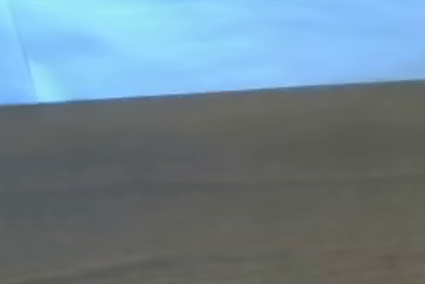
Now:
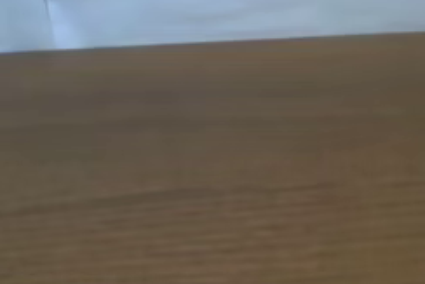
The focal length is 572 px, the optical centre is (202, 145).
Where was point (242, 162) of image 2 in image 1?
[212, 230]
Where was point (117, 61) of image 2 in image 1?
[97, 117]
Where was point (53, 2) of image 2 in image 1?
[32, 63]
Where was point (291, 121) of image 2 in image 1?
[254, 184]
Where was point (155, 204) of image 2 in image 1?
[140, 275]
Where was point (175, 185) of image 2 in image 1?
[155, 255]
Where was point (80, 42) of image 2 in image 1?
[62, 96]
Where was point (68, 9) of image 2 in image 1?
[49, 68]
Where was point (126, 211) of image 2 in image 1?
[115, 283]
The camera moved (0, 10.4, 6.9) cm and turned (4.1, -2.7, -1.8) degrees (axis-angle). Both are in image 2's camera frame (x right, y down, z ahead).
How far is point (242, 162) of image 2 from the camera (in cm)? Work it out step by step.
Same point in image 1: (212, 230)
Lens distortion: small
With the camera's turn undone = (212, 230) rotated by (-4.1, 2.7, 1.8) degrees = (236, 273)
Parallax in y = 273 - 162 = 111 px
Pixels from centre = 273 - 145 = 128 px
Depth = (focal length * move down - pixels from centre * move ahead) / parallax = (572 * 10.4 - 128 * 6.9) / 111 = (5948.8 - 883.2) / 111 = 5065.6 / 111 = 45.6 cm
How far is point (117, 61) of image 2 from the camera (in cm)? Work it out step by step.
Same point in image 1: (97, 117)
Lens distortion: small
With the camera's turn undone = (97, 117) rotated by (-4.1, 2.7, 1.8) degrees = (125, 155)
Parallax in y = 155 - 61 = 94 px
Pixels from centre = 155 - 145 = 10 px
Depth = (focal length * move down - pixels from centre * move ahead) / parallax = (572 * 10.4 - 10 * 6.9) / 94 = (5948.8 - 69) / 94 = 5879.8 / 94 = 62.6 cm
